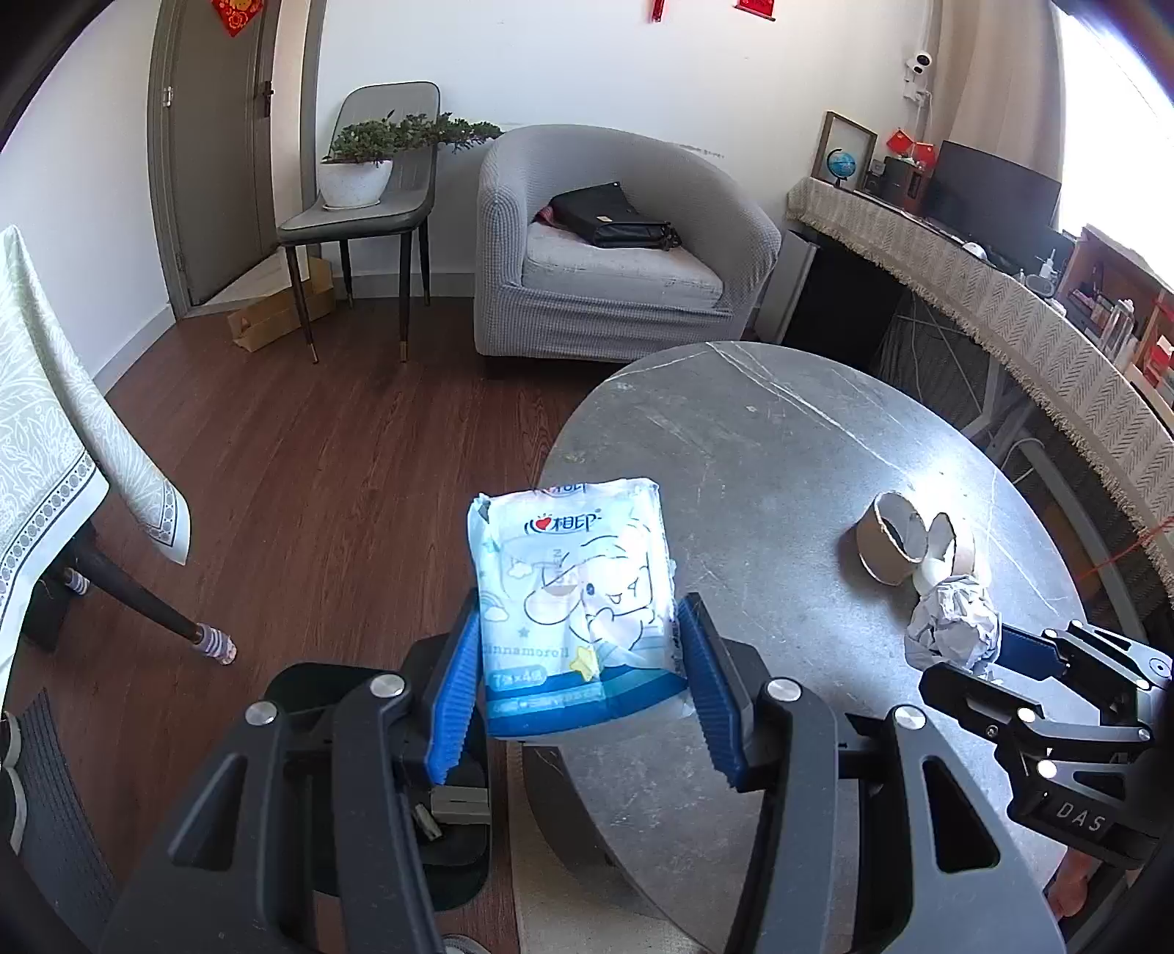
A time-of-flight sensor at the camera times light round trips. Which gives the shorter round trip: the potted plant or the blue packet @ 580,643?
the blue packet
Is a small leftward camera yaw a good way to centre the potted plant?
yes
Which way would a fan aimed from the potted plant at the blue packet @ 580,643 push the air, left or right as seen by the camera?
right
After turning the picture upside down, would the blue packet @ 580,643 end up nearer the top edge than the potted plant?
yes
In a depth map coloured red for near and blue for far, would the blue packet @ 580,643 be bluer than the potted plant?
no
Using the usual image convention with the origin at the top-left corner, which has a greater row index: the potted plant or the blue packet @ 580,643?
the blue packet
